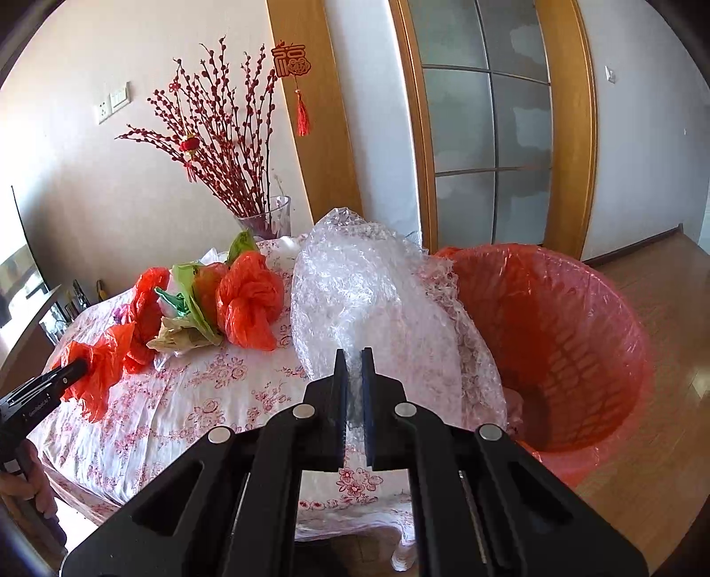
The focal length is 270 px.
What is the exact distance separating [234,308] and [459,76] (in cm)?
130.3

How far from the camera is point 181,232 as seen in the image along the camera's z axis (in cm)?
81.6

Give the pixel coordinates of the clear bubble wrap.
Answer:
(376, 301)

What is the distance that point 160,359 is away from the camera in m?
0.256

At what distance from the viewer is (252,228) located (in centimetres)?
55.6

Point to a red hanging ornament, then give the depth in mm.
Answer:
(291, 59), 336 mm

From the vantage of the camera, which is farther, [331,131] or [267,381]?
[331,131]

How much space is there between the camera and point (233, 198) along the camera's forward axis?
1.716 feet

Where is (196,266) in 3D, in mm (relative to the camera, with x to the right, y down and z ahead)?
(-171, -24, 263)

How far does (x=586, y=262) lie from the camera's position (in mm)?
1235

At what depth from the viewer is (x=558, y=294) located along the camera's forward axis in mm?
294

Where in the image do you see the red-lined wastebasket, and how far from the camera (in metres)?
(577,337), 0.277 metres

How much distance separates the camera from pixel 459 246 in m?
1.395

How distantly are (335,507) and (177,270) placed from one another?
0.239m

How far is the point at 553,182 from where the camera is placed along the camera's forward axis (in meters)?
1.184

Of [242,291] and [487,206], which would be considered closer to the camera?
[242,291]

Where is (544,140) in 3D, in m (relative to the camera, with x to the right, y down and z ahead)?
(1.050, -0.818, 1.068)

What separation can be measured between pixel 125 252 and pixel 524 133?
1921 mm

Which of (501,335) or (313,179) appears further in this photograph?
(313,179)

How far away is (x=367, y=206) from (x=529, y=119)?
1067 millimetres
